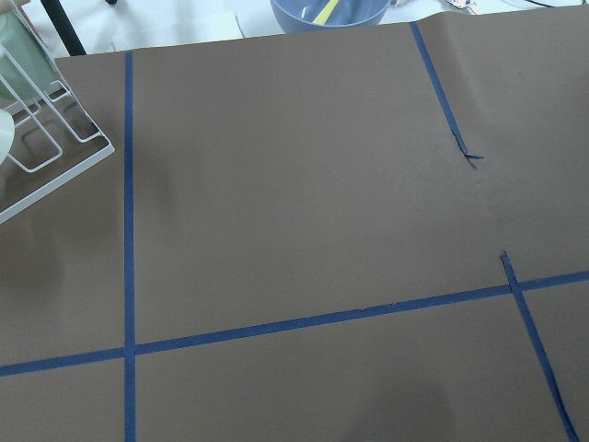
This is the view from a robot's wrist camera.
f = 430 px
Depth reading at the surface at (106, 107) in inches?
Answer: 21.1 in
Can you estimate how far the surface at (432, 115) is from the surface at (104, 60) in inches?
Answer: 17.1 in
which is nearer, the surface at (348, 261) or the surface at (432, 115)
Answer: the surface at (348, 261)
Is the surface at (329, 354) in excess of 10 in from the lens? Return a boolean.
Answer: true
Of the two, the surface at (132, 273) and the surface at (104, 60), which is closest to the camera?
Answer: the surface at (132, 273)
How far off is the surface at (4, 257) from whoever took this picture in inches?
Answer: 17.8 in
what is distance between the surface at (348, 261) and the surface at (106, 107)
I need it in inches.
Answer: 14.0 in
